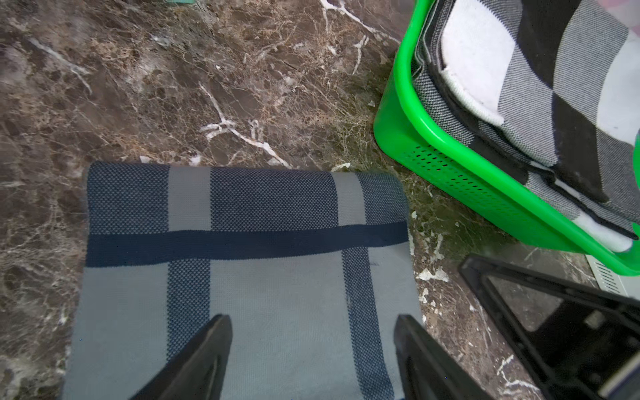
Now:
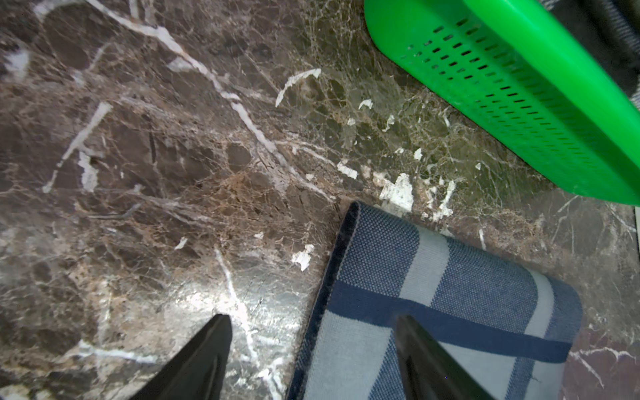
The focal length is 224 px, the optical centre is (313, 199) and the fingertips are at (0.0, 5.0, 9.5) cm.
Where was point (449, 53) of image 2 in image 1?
[425, 157]
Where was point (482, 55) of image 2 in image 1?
[443, 160]
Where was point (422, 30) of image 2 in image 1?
[408, 146]
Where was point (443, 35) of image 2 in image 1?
[421, 150]
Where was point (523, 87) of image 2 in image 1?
[469, 176]
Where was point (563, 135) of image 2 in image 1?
[502, 203]
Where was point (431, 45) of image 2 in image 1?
[415, 153]
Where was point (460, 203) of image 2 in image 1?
[448, 250]
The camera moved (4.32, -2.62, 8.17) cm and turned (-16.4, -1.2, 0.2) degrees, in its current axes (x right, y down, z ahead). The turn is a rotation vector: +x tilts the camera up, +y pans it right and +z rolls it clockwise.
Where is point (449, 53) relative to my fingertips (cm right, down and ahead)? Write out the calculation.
Match in image 1: (425, 157)
Lens distortion: small, but non-square pixels can throw off triangulation
Estimated depth: about 13.2 cm
Right of the camera: about 8.0 cm
Down from the camera: about -8.1 cm
From the fingertips = (right, down, depth) - fingertips = (8.0, -8.1, 13.2) - (0.0, 5.0, 9.5) = (8.0, -13.1, 3.7) cm
Between the fingers? no
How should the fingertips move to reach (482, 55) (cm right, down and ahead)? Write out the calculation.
Match in image 1: (443, 160)
Lens distortion: small, but non-square pixels can throw off triangulation
Estimated depth: about 12.2 cm
Right of the camera: about 9.2 cm
Down from the camera: about -7.3 cm
From the fingertips = (right, down, depth) - fingertips = (9.2, -7.3, 12.2) - (0.0, 5.0, 9.5) = (9.2, -12.3, 2.7) cm
Between the fingers? no
